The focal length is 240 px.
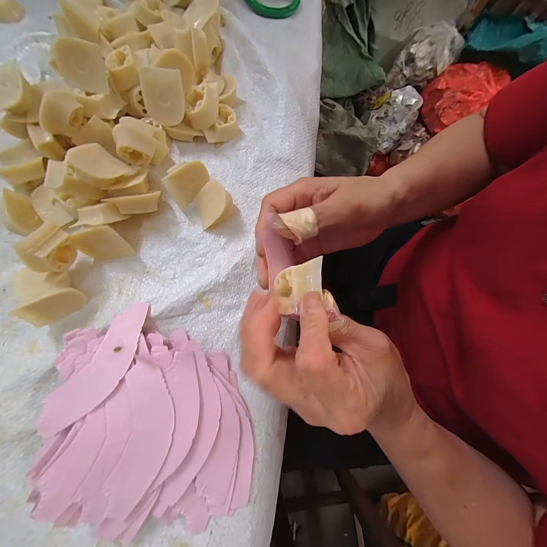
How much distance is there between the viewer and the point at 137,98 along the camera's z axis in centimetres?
25.7

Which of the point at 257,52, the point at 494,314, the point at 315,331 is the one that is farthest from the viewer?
the point at 257,52

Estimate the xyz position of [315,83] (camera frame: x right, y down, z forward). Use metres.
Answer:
(0.056, -0.255, 0.324)

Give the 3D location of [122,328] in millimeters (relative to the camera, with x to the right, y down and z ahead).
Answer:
(-132, 48, 212)

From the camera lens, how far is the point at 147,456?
0.599 feet

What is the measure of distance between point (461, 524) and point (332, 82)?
107.8 centimetres

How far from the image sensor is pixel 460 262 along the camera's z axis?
215 millimetres

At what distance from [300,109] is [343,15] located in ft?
2.452

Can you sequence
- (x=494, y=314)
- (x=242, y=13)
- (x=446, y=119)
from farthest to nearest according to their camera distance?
(x=446, y=119) → (x=242, y=13) → (x=494, y=314)

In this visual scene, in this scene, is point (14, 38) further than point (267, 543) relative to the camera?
Yes

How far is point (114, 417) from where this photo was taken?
7.31 inches

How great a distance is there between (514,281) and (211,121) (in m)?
0.308

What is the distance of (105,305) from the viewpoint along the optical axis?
0.235 meters

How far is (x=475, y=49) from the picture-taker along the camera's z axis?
2.808 ft

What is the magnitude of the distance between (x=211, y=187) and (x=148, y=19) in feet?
0.863

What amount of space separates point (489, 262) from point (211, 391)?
24.8 centimetres

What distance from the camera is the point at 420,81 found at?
915 millimetres

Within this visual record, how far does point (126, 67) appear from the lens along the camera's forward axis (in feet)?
0.801

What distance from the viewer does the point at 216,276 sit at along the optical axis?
0.778 ft

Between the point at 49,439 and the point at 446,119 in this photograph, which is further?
the point at 446,119

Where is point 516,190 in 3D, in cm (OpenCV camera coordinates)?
(18.8, -6.4, 18.7)

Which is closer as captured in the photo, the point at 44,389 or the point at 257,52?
the point at 44,389

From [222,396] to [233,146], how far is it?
263mm
